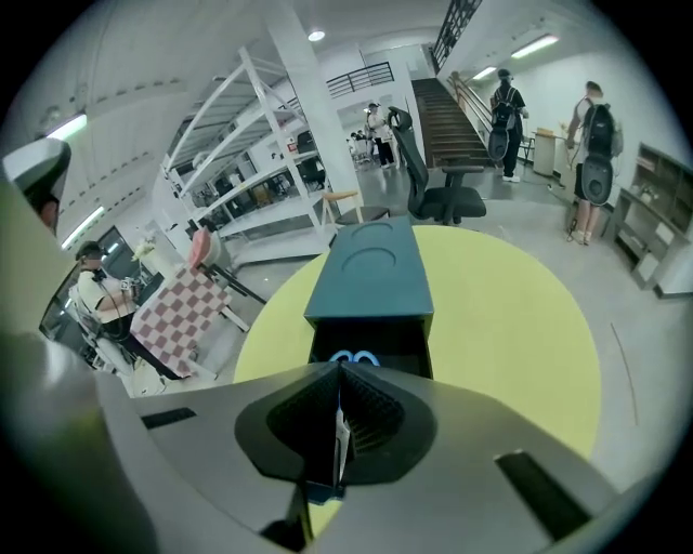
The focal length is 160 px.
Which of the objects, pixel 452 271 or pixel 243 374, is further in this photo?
pixel 452 271

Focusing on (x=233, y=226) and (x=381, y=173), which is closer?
(x=233, y=226)

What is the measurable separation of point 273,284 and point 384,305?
1.72m

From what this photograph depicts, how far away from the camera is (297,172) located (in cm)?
106.5

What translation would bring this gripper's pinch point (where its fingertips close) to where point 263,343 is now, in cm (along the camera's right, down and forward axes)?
(-13.2, 5.9, 15.1)

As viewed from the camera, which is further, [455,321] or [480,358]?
[455,321]

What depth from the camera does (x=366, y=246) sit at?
0.25 metres

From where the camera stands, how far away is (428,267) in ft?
0.93

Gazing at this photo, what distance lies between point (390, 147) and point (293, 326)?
4074mm

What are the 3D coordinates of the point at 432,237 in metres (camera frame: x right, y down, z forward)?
(0.200, -0.095, 0.334)

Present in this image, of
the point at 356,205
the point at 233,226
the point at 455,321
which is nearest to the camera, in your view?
the point at 455,321

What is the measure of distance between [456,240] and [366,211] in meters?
1.09

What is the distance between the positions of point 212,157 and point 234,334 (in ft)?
5.51

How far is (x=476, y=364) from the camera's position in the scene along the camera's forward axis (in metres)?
0.15

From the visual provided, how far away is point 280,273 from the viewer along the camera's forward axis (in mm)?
1773

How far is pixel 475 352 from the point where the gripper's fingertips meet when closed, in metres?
0.19

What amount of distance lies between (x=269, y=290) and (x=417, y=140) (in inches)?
132.47

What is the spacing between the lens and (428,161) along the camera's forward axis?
7.677 feet

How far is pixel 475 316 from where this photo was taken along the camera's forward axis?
195mm

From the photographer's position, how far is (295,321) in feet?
0.90

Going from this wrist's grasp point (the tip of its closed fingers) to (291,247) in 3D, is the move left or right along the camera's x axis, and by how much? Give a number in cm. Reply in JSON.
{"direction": "left", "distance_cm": 60.1}

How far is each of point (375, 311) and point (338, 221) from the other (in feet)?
4.20

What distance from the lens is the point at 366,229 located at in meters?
0.29

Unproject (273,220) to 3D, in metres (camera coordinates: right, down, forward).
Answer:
(-0.668, -0.567, 1.436)

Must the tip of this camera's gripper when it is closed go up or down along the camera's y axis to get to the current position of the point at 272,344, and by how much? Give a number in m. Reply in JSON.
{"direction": "down", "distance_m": 0.057}

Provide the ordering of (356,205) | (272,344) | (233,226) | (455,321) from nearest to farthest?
(455,321) → (272,344) → (356,205) → (233,226)

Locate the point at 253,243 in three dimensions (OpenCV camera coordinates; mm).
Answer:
(-1450, -576, 2419)
